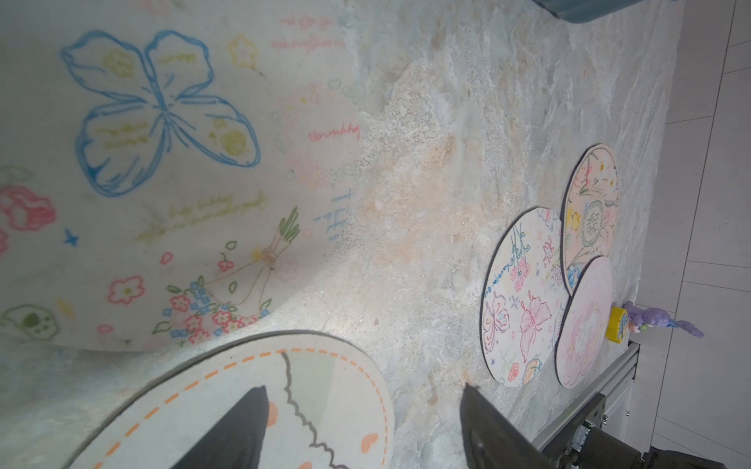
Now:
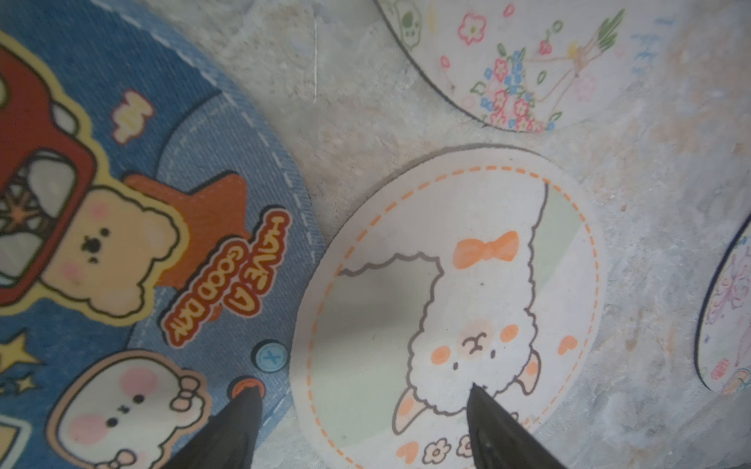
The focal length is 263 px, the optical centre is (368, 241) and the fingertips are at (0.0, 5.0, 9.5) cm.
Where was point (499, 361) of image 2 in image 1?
out of view
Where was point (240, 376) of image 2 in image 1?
out of view
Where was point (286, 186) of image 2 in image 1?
out of view
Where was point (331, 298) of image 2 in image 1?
out of view
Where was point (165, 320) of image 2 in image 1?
out of view
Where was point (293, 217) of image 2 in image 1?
out of view
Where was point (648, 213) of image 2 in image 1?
[401, 313]
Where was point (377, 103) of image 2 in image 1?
[32, 394]
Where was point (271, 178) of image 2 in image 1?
out of view
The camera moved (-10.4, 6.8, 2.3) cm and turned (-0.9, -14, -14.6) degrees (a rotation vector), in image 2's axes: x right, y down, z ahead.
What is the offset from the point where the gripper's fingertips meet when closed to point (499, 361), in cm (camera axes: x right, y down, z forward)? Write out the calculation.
Same point in image 1: out of view, so can't triangulate
Estimated depth ~ 14.4 cm
Right of the camera ~ 7.2 cm
Down from the camera ~ 6.2 cm
From the fingertips = (right, down, depth) - fingertips = (7.2, 6.2, 14.4) - (0.0, 5.0, 9.5) = (7.2, 1.2, 4.9) cm
Between the fingers? no
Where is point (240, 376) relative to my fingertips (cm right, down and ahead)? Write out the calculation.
Same point in image 1: out of view, so can't triangulate
Estimated depth ~ 10.6 cm
Right of the camera ~ -5.1 cm
Down from the camera ~ 5.1 cm
From the fingertips = (right, down, depth) - fingertips = (-5.1, 5.1, 10.6) - (0.0, 5.0, 9.5) = (-5.1, 0.1, 1.1) cm
Between the fingers? no
